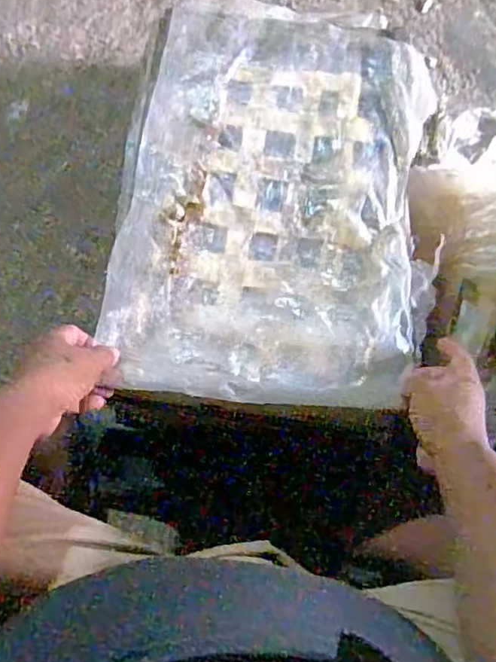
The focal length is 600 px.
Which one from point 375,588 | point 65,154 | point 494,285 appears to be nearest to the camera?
point 375,588

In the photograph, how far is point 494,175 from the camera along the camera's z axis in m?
1.026

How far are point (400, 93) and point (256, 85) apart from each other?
0.185m

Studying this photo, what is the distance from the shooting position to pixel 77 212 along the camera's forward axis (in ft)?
3.268

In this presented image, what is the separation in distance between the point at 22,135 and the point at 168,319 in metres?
0.579

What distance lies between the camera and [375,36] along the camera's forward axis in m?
0.762

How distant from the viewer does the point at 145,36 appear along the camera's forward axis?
1.069m

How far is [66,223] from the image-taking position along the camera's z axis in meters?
0.990

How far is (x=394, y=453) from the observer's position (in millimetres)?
567

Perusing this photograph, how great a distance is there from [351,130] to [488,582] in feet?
1.742

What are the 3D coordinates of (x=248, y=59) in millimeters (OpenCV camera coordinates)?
(0, -355, 764)

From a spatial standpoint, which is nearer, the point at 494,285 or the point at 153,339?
the point at 153,339

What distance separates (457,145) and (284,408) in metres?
0.677

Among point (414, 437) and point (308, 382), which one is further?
point (308, 382)

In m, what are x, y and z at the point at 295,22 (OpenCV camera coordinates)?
(0.063, -0.410, 0.775)

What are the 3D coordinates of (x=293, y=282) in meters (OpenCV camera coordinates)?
(0.054, -0.058, 0.698)

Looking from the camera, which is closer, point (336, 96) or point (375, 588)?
point (375, 588)

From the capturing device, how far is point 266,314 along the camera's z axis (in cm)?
68.3

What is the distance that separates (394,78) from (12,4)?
76.1 centimetres

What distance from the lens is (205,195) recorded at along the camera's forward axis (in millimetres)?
722

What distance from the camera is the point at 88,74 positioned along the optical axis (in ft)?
3.466

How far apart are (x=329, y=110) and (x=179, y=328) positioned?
34.7 cm

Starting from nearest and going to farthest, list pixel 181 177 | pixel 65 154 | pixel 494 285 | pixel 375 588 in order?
pixel 375 588 → pixel 181 177 → pixel 494 285 → pixel 65 154
